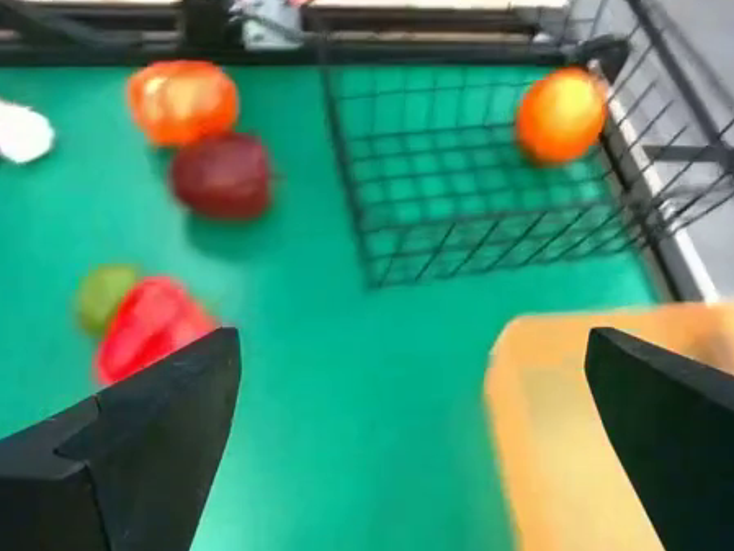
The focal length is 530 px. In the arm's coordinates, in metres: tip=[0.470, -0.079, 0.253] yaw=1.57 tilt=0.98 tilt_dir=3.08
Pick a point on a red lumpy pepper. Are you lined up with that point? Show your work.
Red lumpy pepper: pixel (159, 321)
Going straight down, the gripper lands at: (357, 540)
Gap right in the picture ≈ -0.122 m
Gap up in the picture ≈ 0.102 m
Picture right, in the arm's axes = (cos(yaw), sin(yaw)) = (cos(1.57), sin(1.57)) = (0.001, 1.000)
Picture up, in the arm's axes = (-sin(yaw), cos(yaw)) = (-1.000, 0.001)
Move = gap right * picture right + gap up * picture up = -0.122 * (0.001, 1.000) + 0.102 * (-1.000, 0.001) = (-0.102, -0.122) m
New position = tip + move = (0.470, -0.079) + (-0.102, -0.122) = (0.368, -0.201) m
Distance to move = sqrt((-0.102)^2 + (-0.122)^2) = 0.159 m
Lined up (within 0.02 m)? 0.159 >= 0.02, so no
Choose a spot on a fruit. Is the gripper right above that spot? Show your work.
Fruit: pixel (221, 165)
Going straight down, the gripper lands at: (357, 540)
Gap right in the picture ≈ -0.106 m
Gap up in the picture ≈ 0.226 m
Picture right, in the arm's axes = (cos(yaw), sin(yaw)) = (cos(1.57), sin(1.57)) = (0.001, 1.000)
Picture up, in the arm's axes = (-sin(yaw), cos(yaw)) = (-1.000, 0.001)
Move = gap right * picture right + gap up * picture up = -0.106 * (0.001, 1.000) + 0.226 * (-1.000, 0.001) = (-0.226, -0.106) m
New position = tip + move = (0.470, -0.079) + (-0.226, -0.106) = (0.244, -0.185) m
Distance to move = sqrt((-0.226)^2 + (-0.106)^2) = 0.250 m
Lined up (within 0.02 m)? 0.250 >= 0.02, so no
